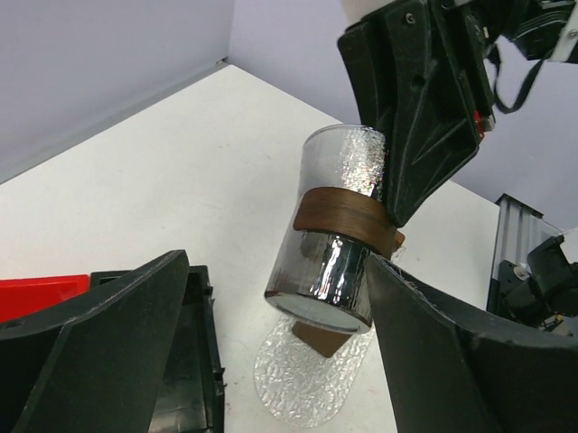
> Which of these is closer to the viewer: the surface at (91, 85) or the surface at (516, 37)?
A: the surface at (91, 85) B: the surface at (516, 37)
B
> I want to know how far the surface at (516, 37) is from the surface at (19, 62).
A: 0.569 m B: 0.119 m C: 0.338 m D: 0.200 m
A
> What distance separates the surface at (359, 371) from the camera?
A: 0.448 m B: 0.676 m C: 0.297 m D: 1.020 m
A
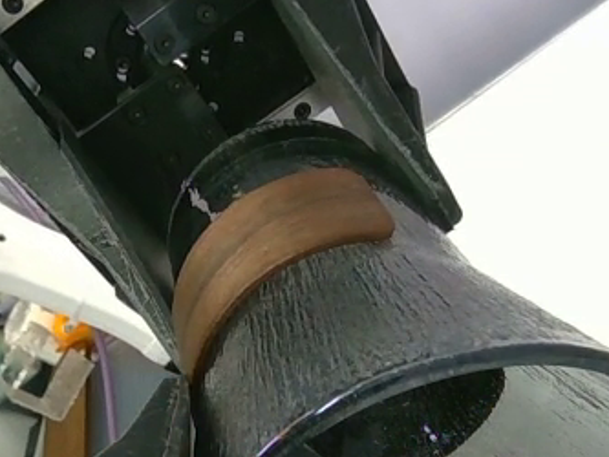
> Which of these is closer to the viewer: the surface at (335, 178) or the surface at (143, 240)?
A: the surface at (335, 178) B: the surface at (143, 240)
A
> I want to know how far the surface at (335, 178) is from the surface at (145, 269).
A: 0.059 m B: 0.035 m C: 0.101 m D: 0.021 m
A
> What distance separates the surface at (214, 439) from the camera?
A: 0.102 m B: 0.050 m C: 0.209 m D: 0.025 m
A
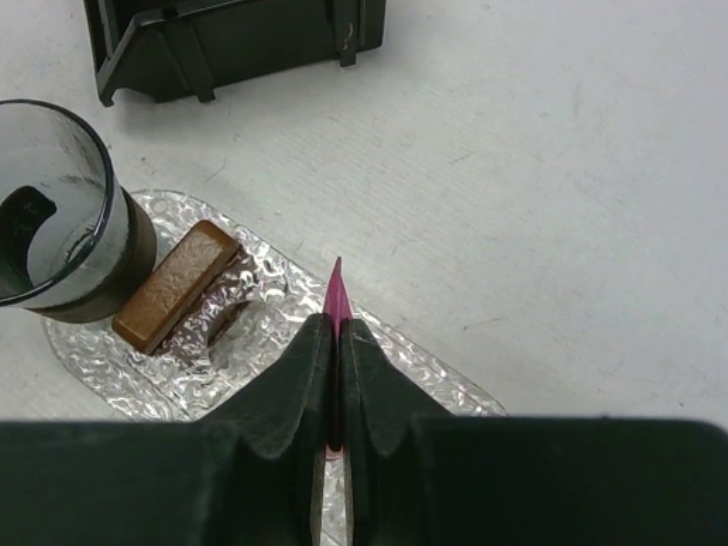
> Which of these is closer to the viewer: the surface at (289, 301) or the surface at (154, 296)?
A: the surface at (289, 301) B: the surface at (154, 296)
B
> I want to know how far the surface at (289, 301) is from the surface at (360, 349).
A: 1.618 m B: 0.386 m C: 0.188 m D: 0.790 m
C
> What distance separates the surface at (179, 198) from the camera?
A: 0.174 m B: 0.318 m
B
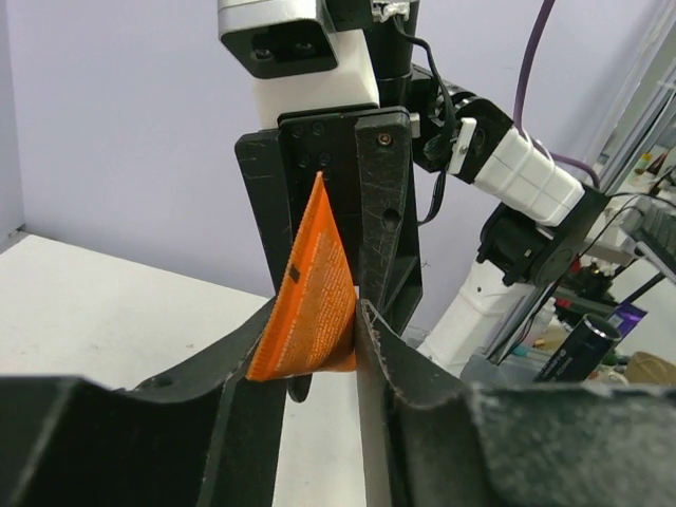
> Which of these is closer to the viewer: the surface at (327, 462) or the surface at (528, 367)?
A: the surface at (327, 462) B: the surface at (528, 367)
A
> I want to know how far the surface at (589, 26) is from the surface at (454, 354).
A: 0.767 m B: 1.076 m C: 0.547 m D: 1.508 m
C
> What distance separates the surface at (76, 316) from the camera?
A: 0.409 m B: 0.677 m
B
